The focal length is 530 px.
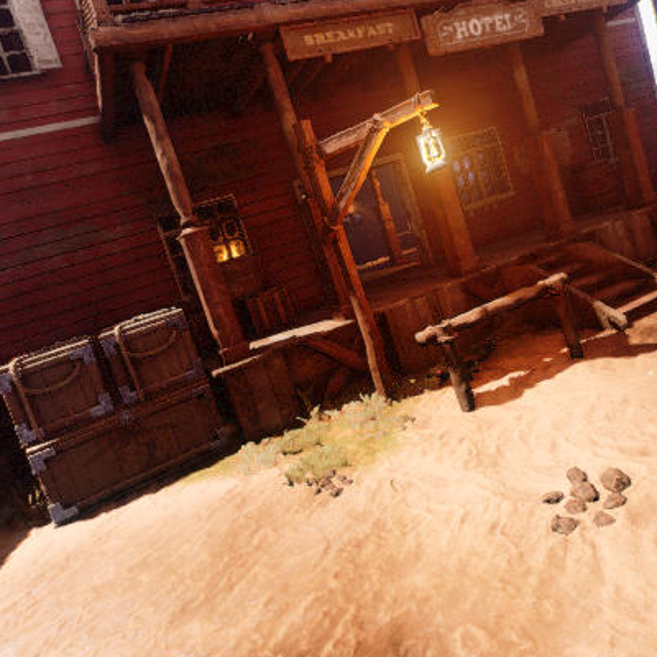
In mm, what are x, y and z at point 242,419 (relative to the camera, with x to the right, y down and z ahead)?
(-1038, 1088, 6376)

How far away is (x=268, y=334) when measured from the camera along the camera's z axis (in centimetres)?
790

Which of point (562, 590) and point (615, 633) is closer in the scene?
point (615, 633)

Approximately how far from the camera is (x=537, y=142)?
8105 mm

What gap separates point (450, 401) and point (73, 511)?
13.9ft

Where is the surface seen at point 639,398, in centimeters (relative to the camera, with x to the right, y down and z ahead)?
(259, 57, 440)

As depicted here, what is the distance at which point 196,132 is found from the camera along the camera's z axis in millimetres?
8846

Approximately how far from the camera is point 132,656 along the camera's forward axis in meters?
3.20

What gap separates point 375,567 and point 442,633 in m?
0.70

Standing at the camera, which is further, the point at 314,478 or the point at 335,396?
the point at 335,396

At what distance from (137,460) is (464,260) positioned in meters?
5.10

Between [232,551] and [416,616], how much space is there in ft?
5.69

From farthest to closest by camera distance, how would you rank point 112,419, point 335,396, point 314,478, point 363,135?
point 335,396 > point 112,419 > point 363,135 > point 314,478

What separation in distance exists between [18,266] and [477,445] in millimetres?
7145

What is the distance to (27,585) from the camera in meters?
4.60

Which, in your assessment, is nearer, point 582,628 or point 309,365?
point 582,628

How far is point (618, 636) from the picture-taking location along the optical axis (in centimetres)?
231

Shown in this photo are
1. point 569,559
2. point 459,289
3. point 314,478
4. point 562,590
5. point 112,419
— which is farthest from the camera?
point 459,289

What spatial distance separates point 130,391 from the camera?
614 centimetres

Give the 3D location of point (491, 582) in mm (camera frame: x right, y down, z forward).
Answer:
(878, 1357, 2880)

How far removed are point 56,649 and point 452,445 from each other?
3.24 meters

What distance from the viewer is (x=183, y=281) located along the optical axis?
29.5 feet

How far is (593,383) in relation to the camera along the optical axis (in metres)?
4.95
